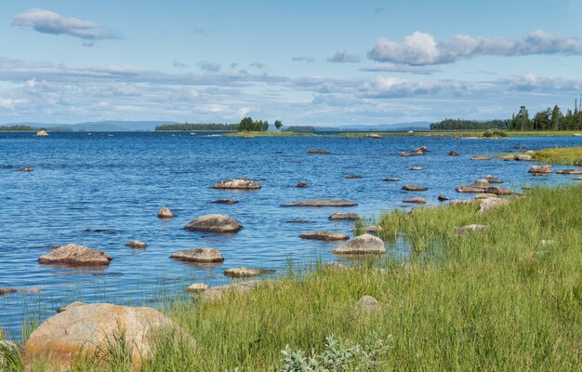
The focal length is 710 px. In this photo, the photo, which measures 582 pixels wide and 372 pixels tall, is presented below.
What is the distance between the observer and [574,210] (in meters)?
24.3

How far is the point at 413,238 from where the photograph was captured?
77.4ft

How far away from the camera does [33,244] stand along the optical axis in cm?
2778

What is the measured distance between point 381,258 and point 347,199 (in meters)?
24.3

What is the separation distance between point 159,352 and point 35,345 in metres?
2.66

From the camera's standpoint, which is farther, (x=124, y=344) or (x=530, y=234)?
(x=530, y=234)

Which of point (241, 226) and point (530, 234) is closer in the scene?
point (530, 234)

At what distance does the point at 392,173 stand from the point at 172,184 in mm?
23354

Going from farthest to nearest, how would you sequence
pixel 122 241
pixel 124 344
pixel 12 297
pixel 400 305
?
1. pixel 122 241
2. pixel 12 297
3. pixel 400 305
4. pixel 124 344

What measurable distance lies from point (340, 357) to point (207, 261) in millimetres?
15709

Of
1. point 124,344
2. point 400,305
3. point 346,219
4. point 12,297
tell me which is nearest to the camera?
point 124,344

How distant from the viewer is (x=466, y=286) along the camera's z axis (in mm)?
12070

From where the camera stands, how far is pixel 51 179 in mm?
64188

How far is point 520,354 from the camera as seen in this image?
8273 millimetres

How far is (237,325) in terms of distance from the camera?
10.1 metres

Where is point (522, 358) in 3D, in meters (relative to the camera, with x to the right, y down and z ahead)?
(2.62, 1.95, 7.97)

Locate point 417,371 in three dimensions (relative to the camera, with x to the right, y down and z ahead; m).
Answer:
(1.39, 2.03, 7.73)

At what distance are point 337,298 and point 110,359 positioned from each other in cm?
491

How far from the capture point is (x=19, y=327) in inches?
567

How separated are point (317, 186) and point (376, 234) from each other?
94.8 ft

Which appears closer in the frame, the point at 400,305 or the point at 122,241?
the point at 400,305

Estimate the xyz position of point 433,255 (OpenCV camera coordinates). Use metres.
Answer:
(3.58, 1.74, 17.69)

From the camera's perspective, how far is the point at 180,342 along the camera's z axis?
8.59 metres
